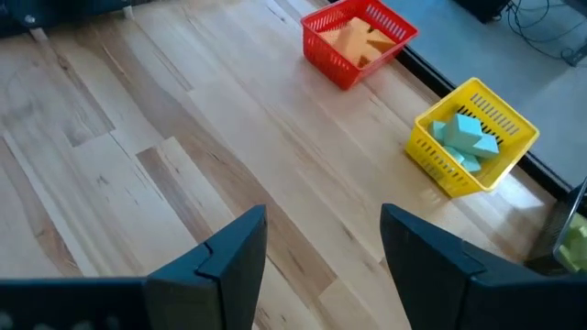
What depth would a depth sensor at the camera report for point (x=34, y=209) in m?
Close to 0.270 meters.
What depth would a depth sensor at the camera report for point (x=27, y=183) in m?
Close to 0.280 meters.
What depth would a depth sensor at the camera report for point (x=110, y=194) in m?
Close to 0.290 meters.
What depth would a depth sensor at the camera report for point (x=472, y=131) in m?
Close to 0.351 meters.
